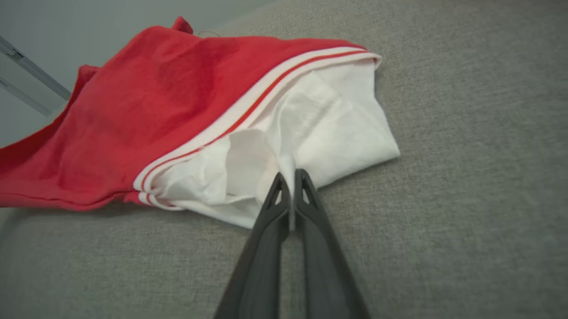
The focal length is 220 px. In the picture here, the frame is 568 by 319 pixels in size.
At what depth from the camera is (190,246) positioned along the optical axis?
0.123 metres

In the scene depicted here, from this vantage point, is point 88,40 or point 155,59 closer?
point 155,59

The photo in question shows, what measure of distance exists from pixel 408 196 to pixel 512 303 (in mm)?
47

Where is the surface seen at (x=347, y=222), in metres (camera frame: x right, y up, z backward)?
(0.028, -0.029, -0.097)

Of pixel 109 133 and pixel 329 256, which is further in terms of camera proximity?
pixel 109 133

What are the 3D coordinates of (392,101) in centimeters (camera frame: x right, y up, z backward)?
(5.9, 3.1, -11.8)

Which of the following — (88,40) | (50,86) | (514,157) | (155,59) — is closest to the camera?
(514,157)

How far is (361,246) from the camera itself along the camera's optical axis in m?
0.091

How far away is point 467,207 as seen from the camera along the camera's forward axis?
83 mm

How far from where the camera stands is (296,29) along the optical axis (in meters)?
0.210

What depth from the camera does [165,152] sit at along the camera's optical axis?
128 mm

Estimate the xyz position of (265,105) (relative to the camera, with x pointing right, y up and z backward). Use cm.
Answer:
(-1.0, 2.8, -11.6)

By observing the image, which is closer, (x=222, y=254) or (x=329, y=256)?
(x=329, y=256)

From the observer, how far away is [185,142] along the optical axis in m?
0.126

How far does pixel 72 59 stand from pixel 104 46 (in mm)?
165

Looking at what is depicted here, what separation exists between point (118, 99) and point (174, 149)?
62 mm

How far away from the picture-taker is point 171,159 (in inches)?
4.84

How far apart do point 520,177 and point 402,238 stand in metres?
0.052

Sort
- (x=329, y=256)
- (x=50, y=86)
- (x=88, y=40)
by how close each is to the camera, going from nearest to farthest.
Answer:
(x=329, y=256) < (x=88, y=40) < (x=50, y=86)

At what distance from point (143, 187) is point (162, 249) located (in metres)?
0.041

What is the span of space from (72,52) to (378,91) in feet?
3.416

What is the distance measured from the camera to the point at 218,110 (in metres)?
0.129

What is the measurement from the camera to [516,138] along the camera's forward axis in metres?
0.088
